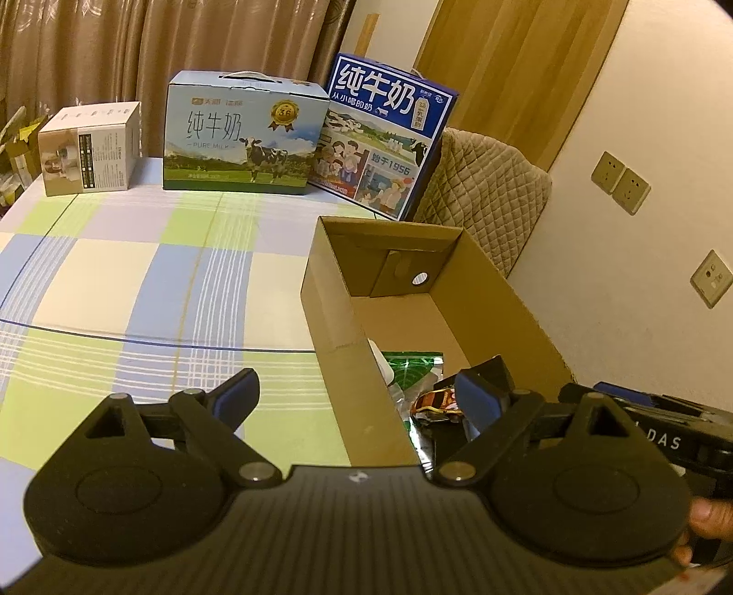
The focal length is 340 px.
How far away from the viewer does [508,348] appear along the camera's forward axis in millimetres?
389

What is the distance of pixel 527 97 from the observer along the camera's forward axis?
0.662 m

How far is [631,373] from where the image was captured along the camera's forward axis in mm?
591

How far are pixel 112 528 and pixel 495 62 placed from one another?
85.3 cm

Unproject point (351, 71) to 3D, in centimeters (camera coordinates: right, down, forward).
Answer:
(-1.3, -39.1, 51.8)

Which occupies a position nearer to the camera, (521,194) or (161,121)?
(521,194)

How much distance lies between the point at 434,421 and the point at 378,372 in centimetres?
10.1

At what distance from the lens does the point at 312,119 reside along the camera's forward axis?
0.527m

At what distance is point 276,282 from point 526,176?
0.696 meters

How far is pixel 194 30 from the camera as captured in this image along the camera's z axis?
37.22 inches

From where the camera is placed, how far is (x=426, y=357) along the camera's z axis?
39.0cm

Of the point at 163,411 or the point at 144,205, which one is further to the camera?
the point at 144,205

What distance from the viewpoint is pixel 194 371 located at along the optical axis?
1.087 feet

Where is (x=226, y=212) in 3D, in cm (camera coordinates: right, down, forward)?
(-22.3, -13.4, 53.7)

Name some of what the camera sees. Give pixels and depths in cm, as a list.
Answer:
- small white box (90, 146): 40.3 cm
- green packet (412, 371): 37.3 cm
- open cardboard box (504, 293): 39.5 cm

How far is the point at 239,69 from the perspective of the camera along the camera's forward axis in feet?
3.763

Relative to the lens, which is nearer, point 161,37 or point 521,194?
point 521,194

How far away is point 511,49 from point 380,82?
355mm
